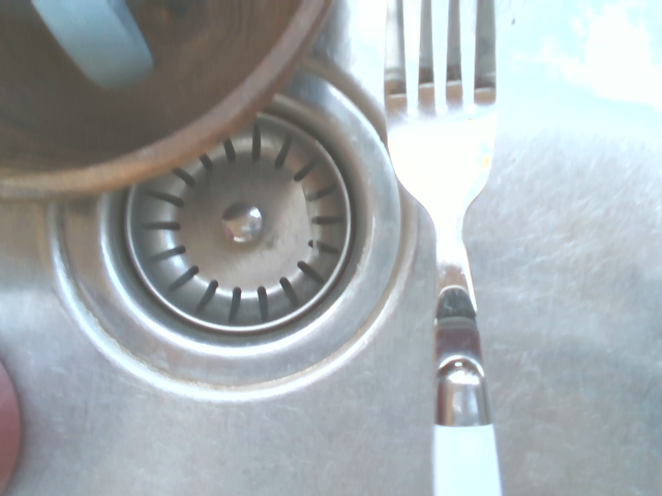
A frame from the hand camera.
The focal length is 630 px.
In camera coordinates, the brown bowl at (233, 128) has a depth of 15.2 cm.
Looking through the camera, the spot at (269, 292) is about 22.6 cm away.
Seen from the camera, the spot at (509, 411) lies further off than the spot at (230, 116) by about 5.1 cm.
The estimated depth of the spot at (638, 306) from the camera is 19.9 cm.
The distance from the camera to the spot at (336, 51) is 20.0 cm.
